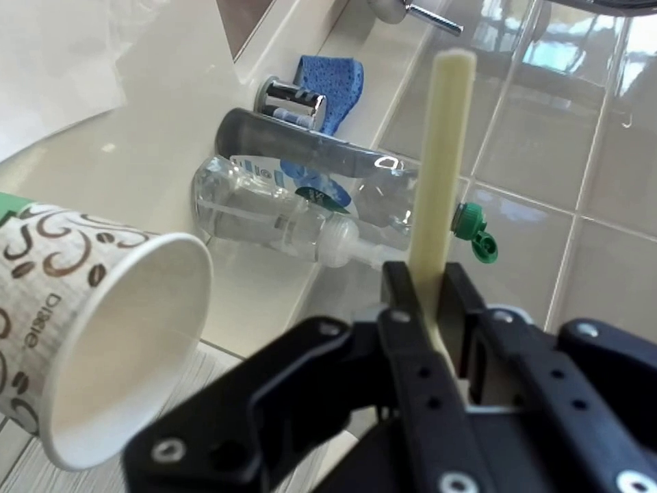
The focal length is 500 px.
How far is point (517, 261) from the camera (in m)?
0.46
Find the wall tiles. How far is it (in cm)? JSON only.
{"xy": [645, 164], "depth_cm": 48.7}
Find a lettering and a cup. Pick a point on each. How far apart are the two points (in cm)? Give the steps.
Lettering: pixel (42, 320), depth ≈ 14.9 cm
Cup: pixel (32, 281), depth ≈ 15.6 cm
Difference in the image plane ≈ 1.3 cm
Depth difference = 15.6 - 14.9 = 0.7 cm
Distance = √(difference in the image plane² + depth difference²) = √(1.3² + 0.7²) = 1.5 cm
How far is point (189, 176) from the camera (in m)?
0.39
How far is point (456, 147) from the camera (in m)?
0.14
